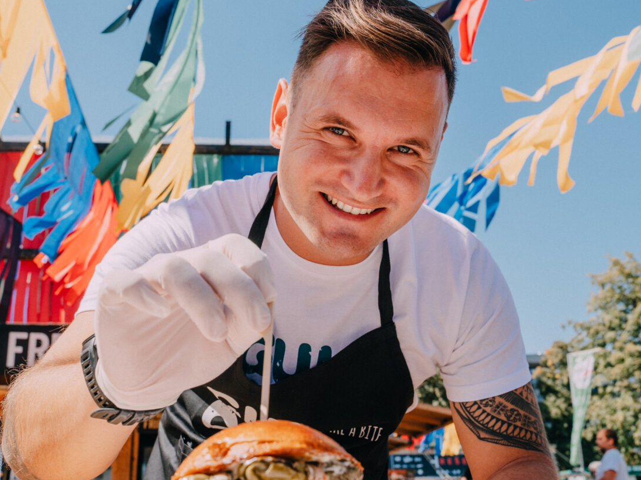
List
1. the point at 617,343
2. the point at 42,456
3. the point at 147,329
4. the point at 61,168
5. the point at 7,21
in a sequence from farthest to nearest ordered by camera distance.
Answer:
the point at 617,343, the point at 61,168, the point at 7,21, the point at 42,456, the point at 147,329

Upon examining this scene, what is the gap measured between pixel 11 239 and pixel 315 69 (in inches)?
228

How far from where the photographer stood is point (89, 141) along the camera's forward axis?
5.68m

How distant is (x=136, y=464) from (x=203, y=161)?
4.12 metres

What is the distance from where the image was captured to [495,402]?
78.0 inches

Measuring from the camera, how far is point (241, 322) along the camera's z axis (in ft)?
4.20

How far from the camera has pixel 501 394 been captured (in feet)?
6.51

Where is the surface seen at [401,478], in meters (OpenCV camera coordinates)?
(2.08, 6.14, 15.12)

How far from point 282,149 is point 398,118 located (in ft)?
1.40

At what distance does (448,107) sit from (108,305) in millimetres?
1288

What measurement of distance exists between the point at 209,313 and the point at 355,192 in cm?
63

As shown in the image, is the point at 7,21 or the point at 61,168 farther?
the point at 61,168

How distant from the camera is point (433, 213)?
2.34m

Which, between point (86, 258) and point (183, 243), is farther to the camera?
point (86, 258)

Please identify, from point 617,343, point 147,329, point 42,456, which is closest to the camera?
point 147,329

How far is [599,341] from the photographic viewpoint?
29.0 meters

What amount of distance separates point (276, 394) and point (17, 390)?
2.43ft

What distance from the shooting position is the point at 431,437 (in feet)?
73.5

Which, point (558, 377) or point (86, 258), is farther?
point (558, 377)

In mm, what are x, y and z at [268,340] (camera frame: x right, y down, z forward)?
(-105, 206, 1223)

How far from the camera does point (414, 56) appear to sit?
5.83 feet

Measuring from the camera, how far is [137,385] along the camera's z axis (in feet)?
4.59

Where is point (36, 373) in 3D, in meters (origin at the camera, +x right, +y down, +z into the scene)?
(-0.80, 0.38, 1.71)
